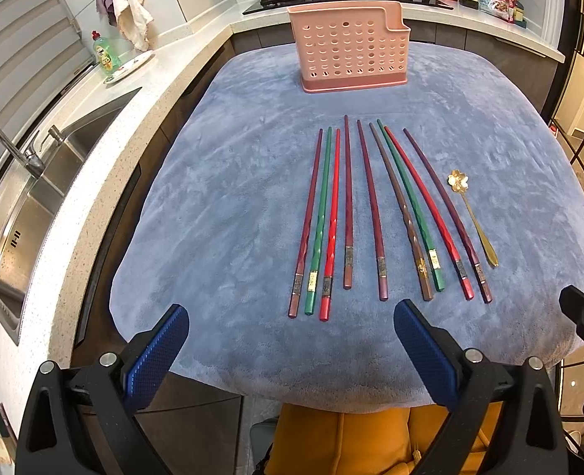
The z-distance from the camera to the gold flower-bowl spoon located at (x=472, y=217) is 9.1 in.
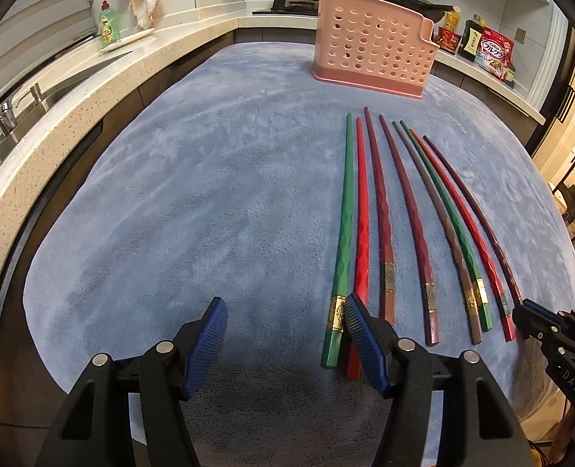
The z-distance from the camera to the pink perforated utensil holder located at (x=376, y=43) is 9.1 in.
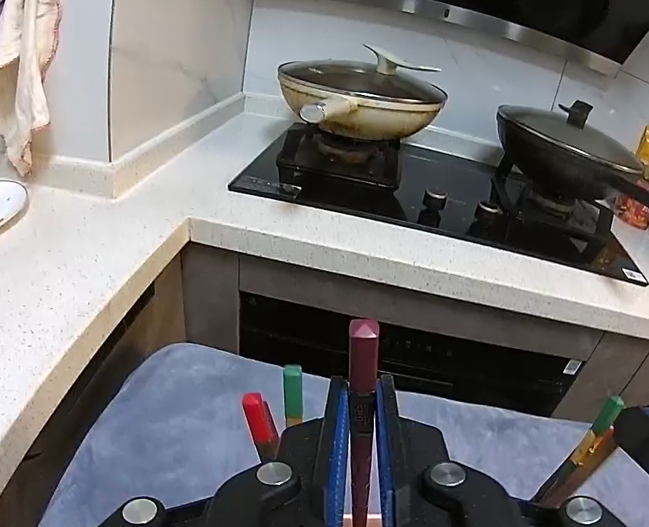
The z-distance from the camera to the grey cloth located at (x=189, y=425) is 15.6 in.
